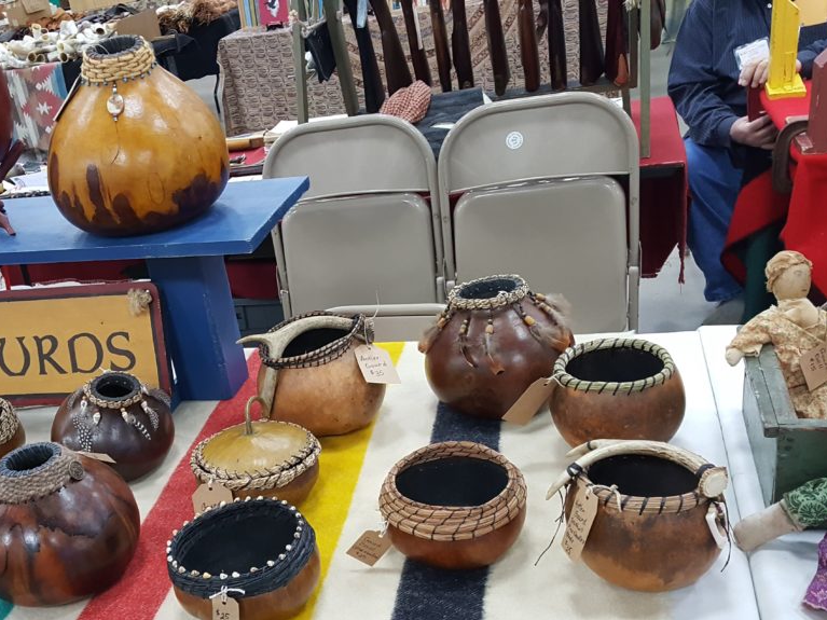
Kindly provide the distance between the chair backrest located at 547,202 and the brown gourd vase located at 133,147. 3.7 feet or so.
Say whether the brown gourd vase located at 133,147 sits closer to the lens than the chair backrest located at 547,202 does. Yes.
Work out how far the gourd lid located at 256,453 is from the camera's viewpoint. Around 4.7 feet.
